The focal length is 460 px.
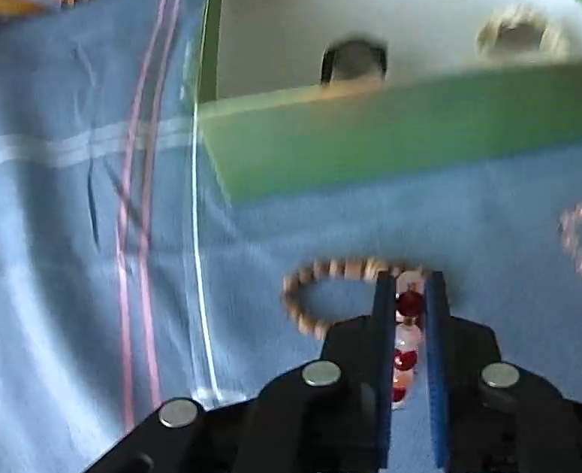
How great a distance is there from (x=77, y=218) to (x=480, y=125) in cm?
24.5

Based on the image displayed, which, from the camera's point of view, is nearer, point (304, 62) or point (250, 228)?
point (250, 228)

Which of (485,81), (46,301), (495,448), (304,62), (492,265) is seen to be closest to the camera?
(495,448)

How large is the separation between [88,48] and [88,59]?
18mm

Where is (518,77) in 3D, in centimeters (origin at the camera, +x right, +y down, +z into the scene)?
(10.8, -7.5, 19.3)

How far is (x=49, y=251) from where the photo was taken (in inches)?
10.14

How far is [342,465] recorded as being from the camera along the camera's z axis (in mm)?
72

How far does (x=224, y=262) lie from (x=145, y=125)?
0.403 ft

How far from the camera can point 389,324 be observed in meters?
0.099

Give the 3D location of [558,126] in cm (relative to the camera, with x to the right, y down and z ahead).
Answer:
(15.3, -6.2, 22.9)

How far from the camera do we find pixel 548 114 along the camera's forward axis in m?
0.220

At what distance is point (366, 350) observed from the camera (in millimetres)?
92

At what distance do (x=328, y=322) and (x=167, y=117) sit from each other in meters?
0.178

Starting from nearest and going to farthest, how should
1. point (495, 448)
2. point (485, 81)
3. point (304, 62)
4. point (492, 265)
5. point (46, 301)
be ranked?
1. point (495, 448)
2. point (485, 81)
3. point (492, 265)
4. point (46, 301)
5. point (304, 62)

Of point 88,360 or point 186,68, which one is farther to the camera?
point 186,68

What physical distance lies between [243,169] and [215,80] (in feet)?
0.181

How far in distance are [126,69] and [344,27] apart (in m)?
0.177

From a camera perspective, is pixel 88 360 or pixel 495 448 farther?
pixel 88 360

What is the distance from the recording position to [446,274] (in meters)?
0.221

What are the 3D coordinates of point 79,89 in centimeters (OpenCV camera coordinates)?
(-17.7, -10.8, 33.4)

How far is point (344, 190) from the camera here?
0.255 m

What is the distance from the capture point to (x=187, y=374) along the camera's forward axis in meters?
0.214

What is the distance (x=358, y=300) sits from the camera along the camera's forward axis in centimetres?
22.2
